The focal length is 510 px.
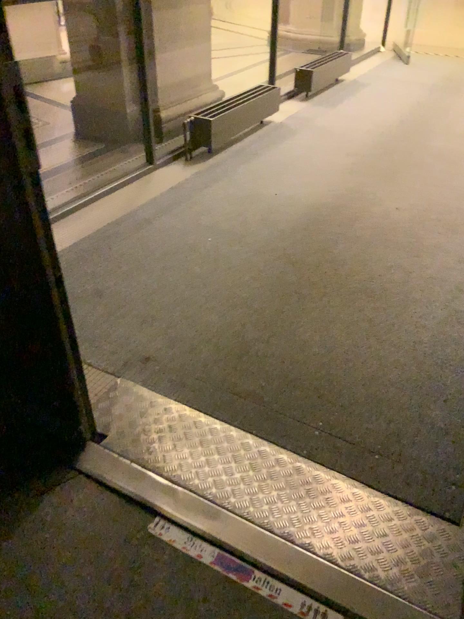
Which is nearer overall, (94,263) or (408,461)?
(408,461)

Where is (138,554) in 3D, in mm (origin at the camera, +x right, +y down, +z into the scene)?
(-240, 645, 1321)

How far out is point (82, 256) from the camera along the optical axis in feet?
8.82

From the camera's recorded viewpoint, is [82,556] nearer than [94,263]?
Yes

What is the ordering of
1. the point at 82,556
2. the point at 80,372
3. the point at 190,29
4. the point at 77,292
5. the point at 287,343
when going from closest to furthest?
the point at 82,556 → the point at 80,372 → the point at 287,343 → the point at 77,292 → the point at 190,29

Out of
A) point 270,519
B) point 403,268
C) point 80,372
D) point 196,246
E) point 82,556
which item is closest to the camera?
point 82,556

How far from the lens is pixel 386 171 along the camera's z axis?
3.68m

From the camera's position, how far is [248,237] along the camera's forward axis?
286 centimetres

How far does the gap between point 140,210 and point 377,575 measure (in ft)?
7.92

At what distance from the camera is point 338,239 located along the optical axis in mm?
2848

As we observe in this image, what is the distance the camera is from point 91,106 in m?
4.25

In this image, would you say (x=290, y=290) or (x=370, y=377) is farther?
(x=290, y=290)

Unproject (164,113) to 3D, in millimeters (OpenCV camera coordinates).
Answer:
(-559, -1584, 4301)

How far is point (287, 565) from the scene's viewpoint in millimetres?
1287

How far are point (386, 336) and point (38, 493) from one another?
1446 mm

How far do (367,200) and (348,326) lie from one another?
135 cm

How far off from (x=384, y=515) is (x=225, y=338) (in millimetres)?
940

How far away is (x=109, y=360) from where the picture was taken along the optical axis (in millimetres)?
2018

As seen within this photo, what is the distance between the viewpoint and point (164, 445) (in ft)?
5.37

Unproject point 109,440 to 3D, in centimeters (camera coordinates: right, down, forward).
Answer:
(-39, 44, 164)

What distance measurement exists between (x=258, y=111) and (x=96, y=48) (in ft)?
4.57

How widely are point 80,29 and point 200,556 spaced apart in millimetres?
4006

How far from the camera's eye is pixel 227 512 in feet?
4.66
